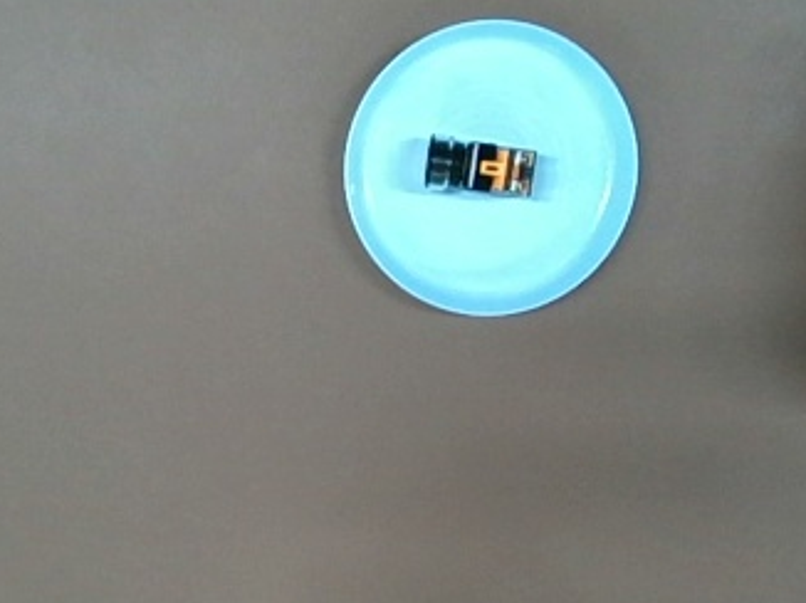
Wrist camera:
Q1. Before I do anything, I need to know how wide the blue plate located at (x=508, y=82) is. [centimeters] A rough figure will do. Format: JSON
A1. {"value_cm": 19}

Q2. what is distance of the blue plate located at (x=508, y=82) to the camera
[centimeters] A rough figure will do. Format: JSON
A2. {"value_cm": 61}

